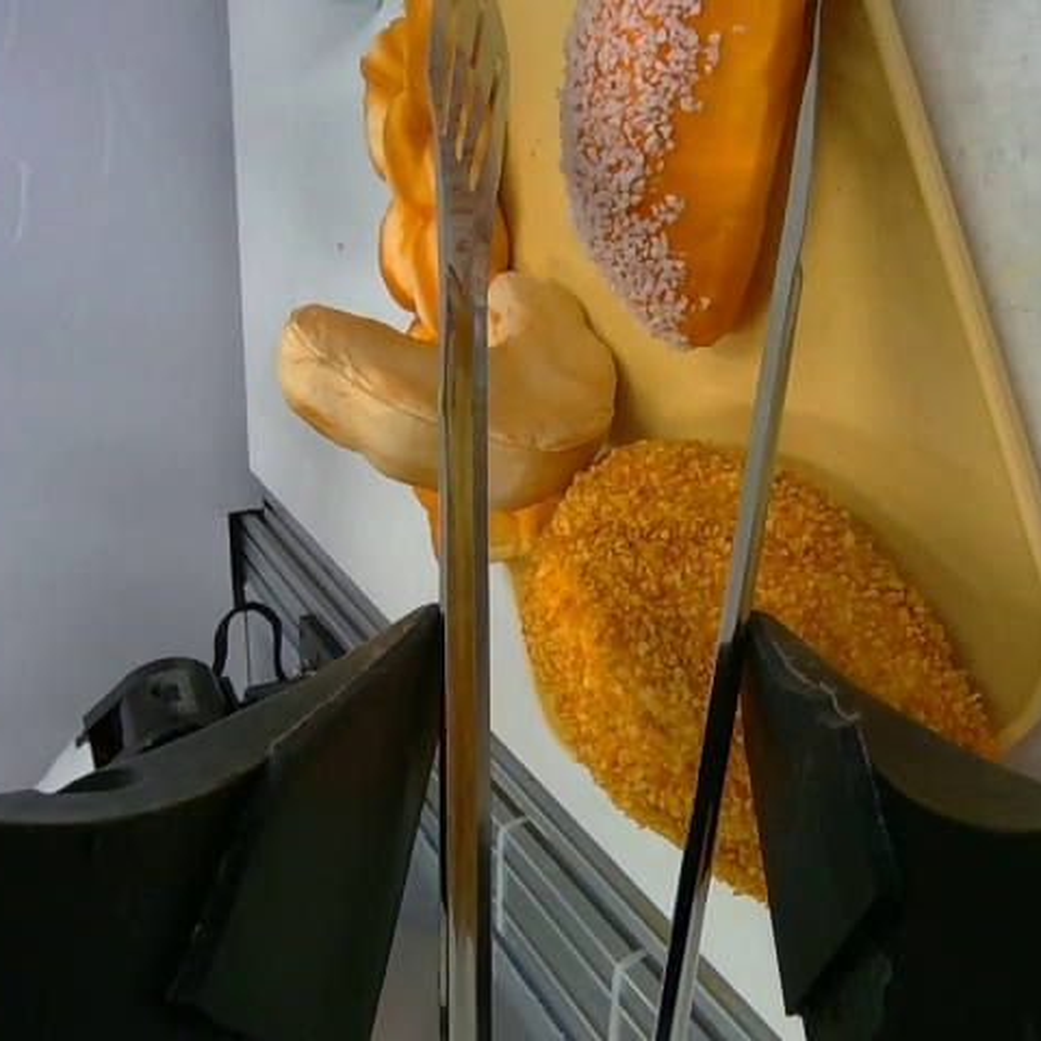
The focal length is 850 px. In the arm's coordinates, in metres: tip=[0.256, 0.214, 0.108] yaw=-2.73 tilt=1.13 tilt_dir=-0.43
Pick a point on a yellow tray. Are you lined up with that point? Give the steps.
Yellow tray: at (977, 478)
Spot straight below the gripper: (788, 594)
Error right in the image ≈ 0.016 m
Error up in the image ≈ 0.024 m
Image right, in the arm's axes = (cos(yaw), sin(yaw)) = (cos(-2.73), sin(-2.73)) = (-0.916, -0.400)
Image up, in the arm's axes = (-sin(yaw), cos(yaw)) = (0.400, -0.916)
Move = error right · image right + error up · image up = 0.016 · (-0.916, -0.400) + 0.024 · (0.400, -0.916) = (-0.005, -0.028) m
New position = tip + move = (0.256, 0.214) + (-0.005, -0.028) = (0.251, 0.186) m
Distance to move = √((-0.005)² + (-0.028)²) = 0.028 m
Lined up (within 0.02 m)? 0.028 ≥ 0.02, so no
